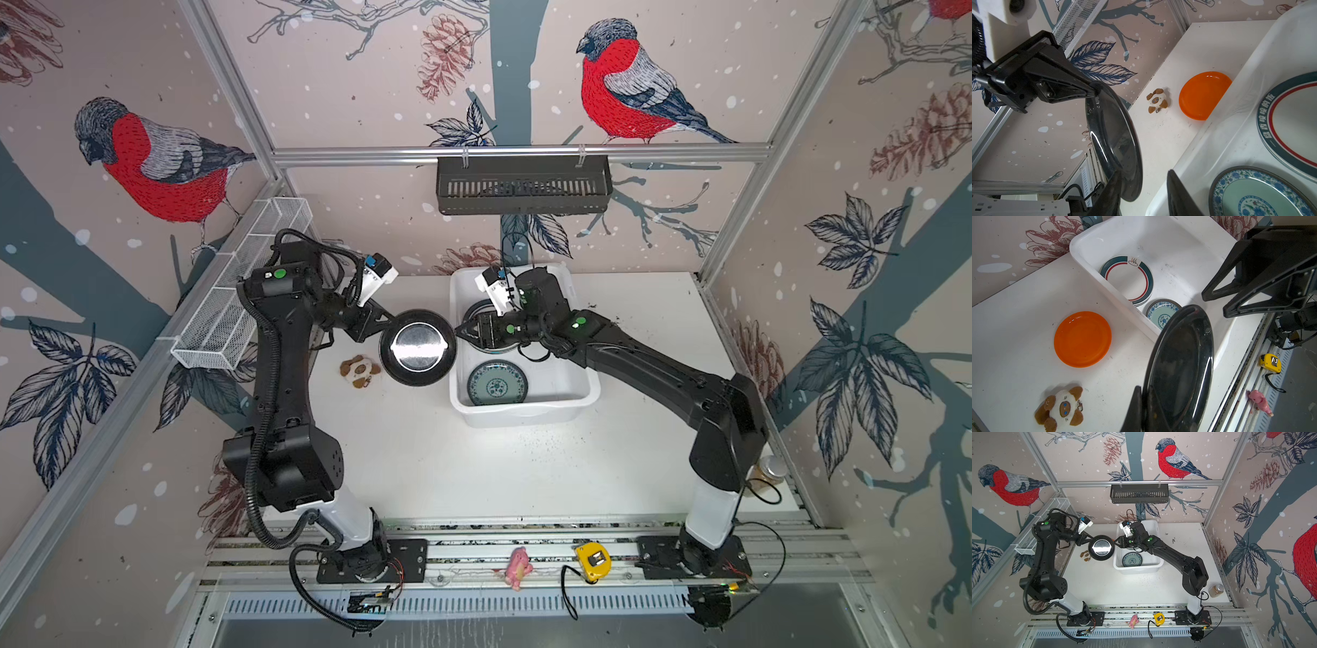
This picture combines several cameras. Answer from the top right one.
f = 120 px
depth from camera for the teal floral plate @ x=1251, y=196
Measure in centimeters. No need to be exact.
23 centimetres.
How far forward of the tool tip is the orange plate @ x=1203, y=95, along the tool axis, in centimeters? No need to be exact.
28 centimetres.
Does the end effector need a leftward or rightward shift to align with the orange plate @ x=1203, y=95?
Right.
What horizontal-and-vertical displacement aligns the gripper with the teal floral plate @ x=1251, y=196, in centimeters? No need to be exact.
Right 21 centimetres, then down 16 centimetres.
